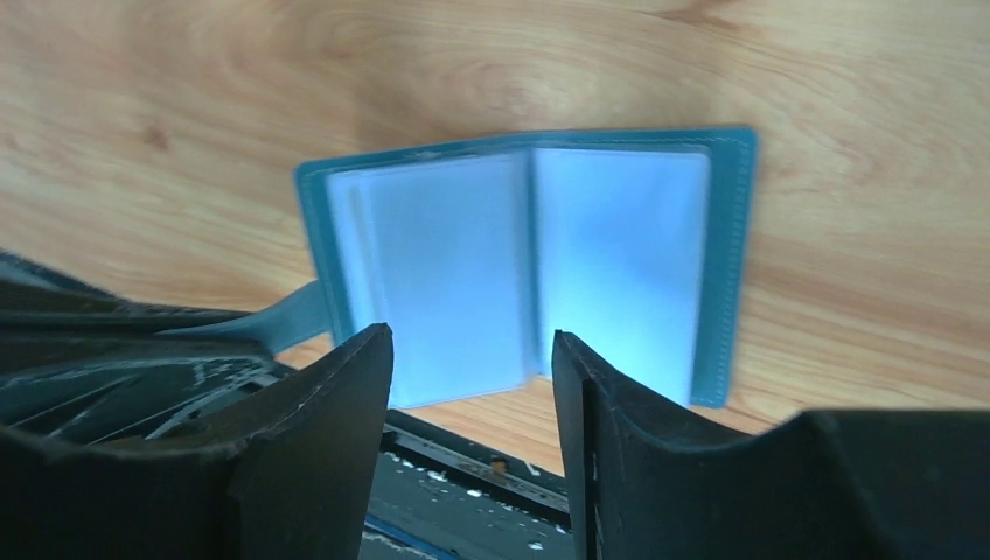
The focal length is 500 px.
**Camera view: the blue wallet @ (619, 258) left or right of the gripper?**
right

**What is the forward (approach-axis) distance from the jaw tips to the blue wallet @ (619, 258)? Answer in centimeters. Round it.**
4 cm

